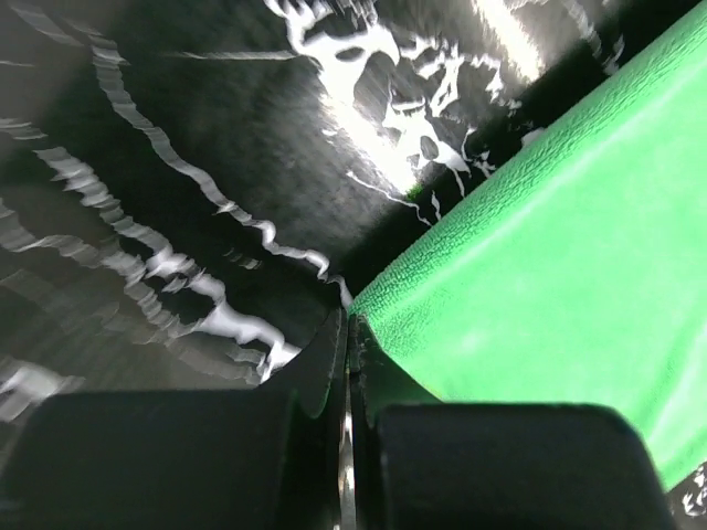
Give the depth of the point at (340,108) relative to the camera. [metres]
0.144 m
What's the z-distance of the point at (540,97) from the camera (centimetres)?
16.2 cm
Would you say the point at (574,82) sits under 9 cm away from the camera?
no
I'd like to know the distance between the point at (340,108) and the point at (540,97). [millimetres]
78 mm
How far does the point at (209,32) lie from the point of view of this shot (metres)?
0.126 m
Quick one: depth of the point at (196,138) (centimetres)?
13.6 cm
